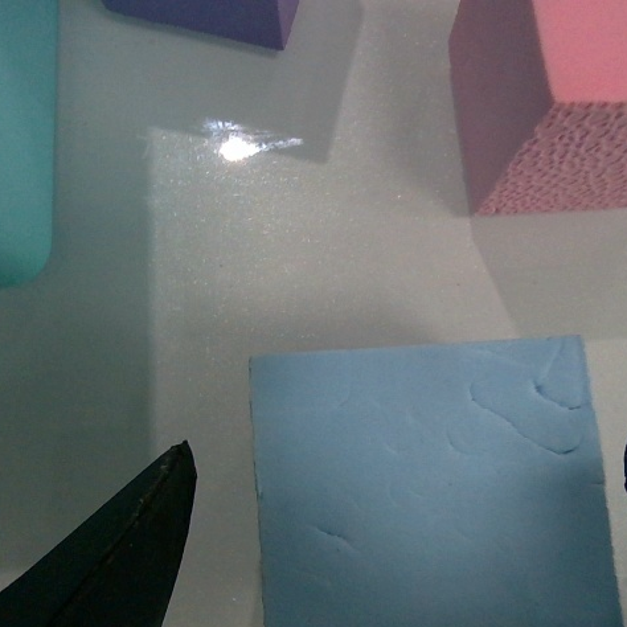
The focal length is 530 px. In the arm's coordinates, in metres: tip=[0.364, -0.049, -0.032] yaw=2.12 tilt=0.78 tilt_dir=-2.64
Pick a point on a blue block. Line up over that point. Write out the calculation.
Blue block: pixel (431, 475)
Where the gripper would land: (393, 436)
Error right in the picture ~ 0.005 m
Error up in the picture ~ -0.008 m
Picture right, in the arm's axes = (cos(yaw), sin(yaw)) = (cos(2.12), sin(2.12)) = (-0.522, 0.853)
Picture up, in the arm's axes = (-sin(yaw), cos(yaw)) = (-0.853, -0.522)
Move = error right * picture right + error up * picture up = 0.005 * (-0.522, 0.853) + (-0.008) * (-0.853, -0.522) = (0.004, 0.008) m
New position = tip + move = (0.364, -0.049) + (0.004, 0.008) = (0.368, -0.041) m
Distance to move = sqrt(0.004**2 + 0.008**2) = 0.009 m
Already lined up (within 0.02 m)? 0.009 < 0.02, so yes
